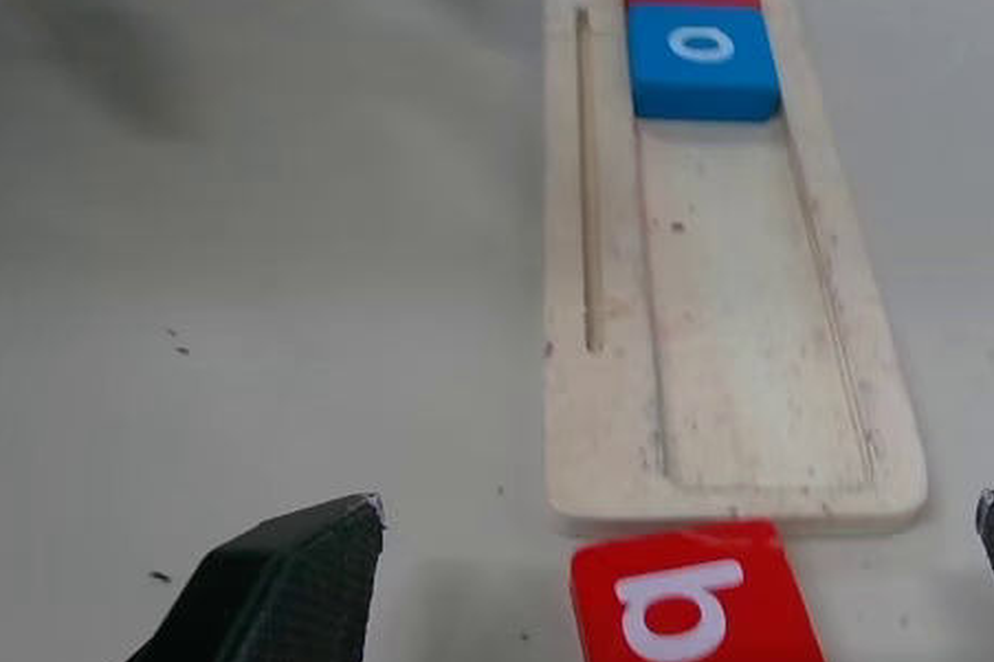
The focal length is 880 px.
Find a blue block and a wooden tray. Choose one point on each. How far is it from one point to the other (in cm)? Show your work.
Blue block: at (702, 60), depth ≈ 18.4 cm
Wooden tray: at (722, 372), depth ≈ 14.5 cm
Offset across the image ≈ 6.9 cm
Depth offset = 18.4 − 14.5 = 3.9 cm
Total distance = √(offset across the image² + depth offset²) = √(6.9² + 3.9²) = 7.9 cm
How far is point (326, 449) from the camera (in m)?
0.14
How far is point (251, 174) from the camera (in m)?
0.17
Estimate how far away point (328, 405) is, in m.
0.14
